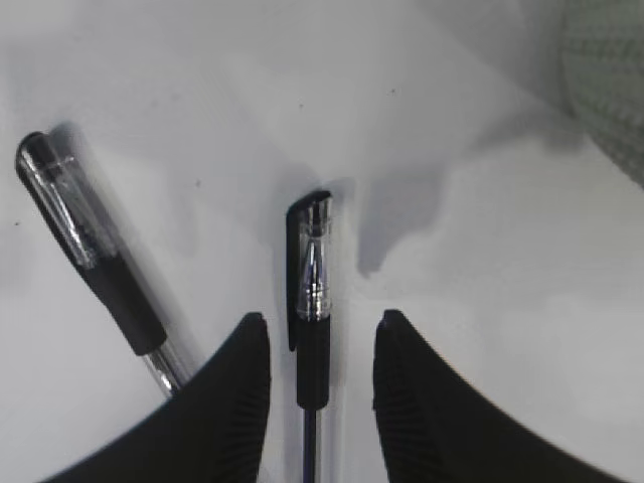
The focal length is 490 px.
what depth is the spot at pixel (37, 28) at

about 129 millimetres

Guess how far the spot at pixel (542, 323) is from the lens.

about 152 millimetres

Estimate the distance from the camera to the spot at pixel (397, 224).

about 143 millimetres

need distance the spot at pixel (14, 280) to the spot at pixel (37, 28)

about 74 millimetres

